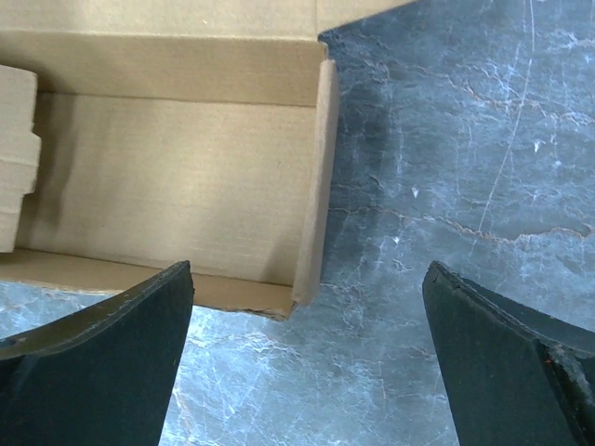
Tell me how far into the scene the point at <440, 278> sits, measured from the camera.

12.8 cm

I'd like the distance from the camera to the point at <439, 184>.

18.4 cm

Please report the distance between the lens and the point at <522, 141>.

17.8 cm

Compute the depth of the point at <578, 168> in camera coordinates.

17.3 cm

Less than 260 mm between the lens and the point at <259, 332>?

Yes

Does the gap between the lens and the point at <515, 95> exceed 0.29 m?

No

